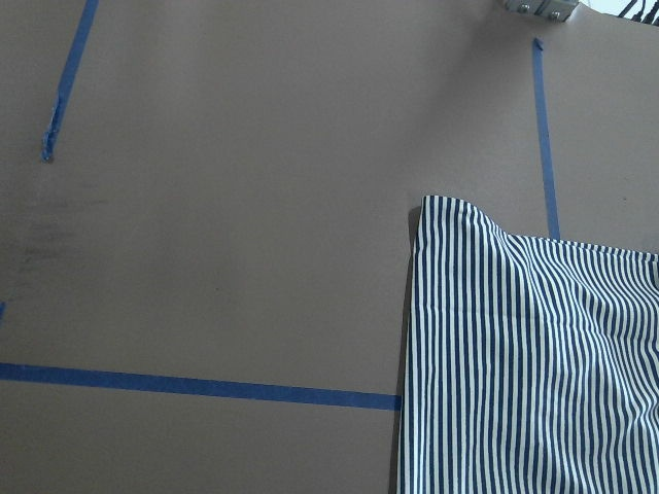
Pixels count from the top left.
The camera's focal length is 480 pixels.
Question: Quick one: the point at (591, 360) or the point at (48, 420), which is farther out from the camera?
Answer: the point at (591, 360)

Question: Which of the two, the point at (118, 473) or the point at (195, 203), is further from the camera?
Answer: the point at (195, 203)

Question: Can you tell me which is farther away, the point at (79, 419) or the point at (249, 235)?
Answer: the point at (249, 235)

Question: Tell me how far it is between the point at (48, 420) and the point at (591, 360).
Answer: 14.6 inches

